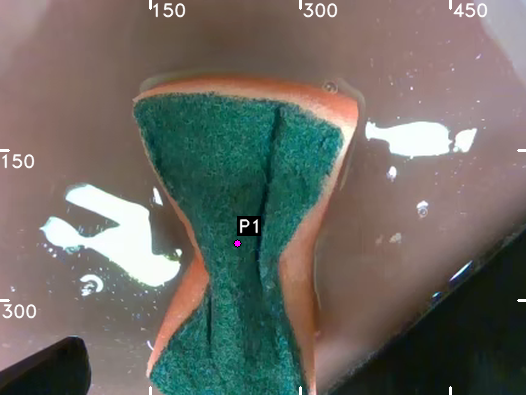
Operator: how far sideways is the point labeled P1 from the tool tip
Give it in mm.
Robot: Left by 10 millimeters
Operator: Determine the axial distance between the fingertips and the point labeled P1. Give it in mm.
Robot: 15 millimeters
